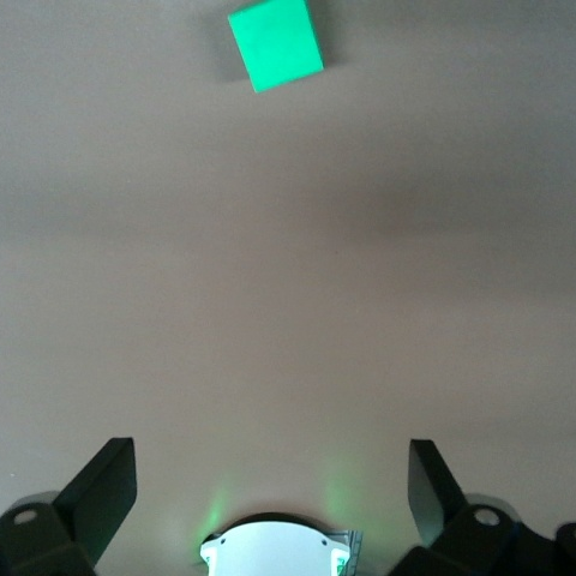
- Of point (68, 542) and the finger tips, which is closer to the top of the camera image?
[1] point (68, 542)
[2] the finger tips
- 2
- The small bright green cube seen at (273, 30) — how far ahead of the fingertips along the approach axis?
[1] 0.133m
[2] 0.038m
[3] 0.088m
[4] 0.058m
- 4
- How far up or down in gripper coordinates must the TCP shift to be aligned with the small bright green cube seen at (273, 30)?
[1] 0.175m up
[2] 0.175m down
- 1
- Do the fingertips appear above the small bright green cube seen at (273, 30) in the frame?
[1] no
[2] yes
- 1
